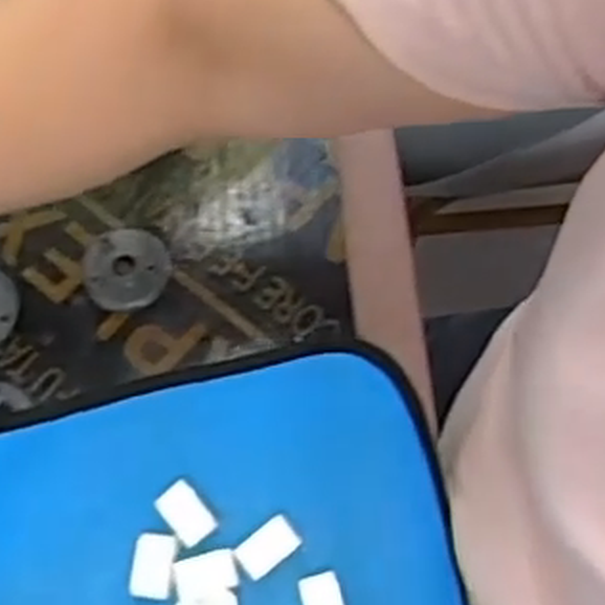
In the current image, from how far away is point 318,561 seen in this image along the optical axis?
44.9 centimetres

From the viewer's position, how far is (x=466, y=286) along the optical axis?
3.247ft

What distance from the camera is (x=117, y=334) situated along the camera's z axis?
1.632 ft

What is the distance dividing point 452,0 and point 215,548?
0.257m

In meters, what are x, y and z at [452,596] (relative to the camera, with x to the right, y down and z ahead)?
(0.061, 0.119, 0.442)

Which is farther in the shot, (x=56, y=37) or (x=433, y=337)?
(x=433, y=337)

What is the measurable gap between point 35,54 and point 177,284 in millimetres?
164

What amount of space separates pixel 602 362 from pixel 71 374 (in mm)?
266

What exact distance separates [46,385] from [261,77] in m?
0.199

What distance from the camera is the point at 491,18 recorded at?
0.292 m

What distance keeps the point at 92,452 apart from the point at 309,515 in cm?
9.8

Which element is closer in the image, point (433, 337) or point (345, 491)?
point (345, 491)

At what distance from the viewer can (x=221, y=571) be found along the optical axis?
0.449 metres

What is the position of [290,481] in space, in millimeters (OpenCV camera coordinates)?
(-5, 76, 460)

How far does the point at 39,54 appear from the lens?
0.366 meters

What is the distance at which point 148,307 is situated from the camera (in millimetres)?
502

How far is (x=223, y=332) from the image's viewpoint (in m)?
0.498

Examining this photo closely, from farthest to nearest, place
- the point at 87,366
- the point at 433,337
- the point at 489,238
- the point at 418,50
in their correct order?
the point at 489,238 → the point at 433,337 → the point at 87,366 → the point at 418,50

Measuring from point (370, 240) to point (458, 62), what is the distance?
20.8 centimetres

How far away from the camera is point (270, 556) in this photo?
451 mm

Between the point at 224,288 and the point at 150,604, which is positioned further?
the point at 224,288

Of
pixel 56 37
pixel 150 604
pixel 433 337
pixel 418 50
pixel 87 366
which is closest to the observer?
pixel 418 50

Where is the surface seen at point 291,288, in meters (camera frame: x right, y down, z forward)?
(-0.005, -0.007, 0.503)
